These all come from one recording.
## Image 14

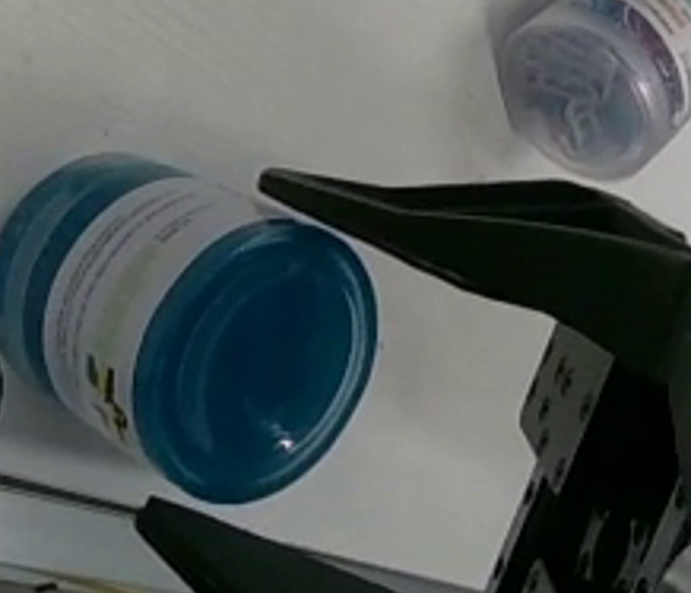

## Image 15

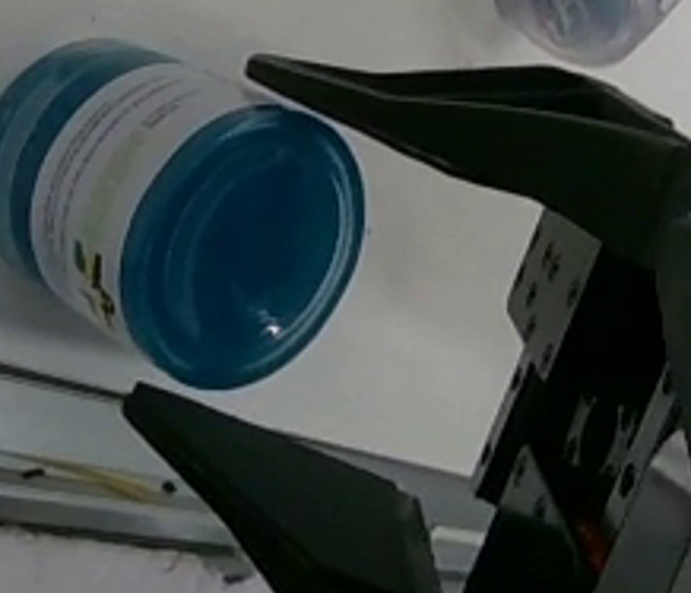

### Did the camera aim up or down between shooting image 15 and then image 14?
up

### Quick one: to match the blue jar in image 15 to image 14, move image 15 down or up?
down

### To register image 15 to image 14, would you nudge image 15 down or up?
down

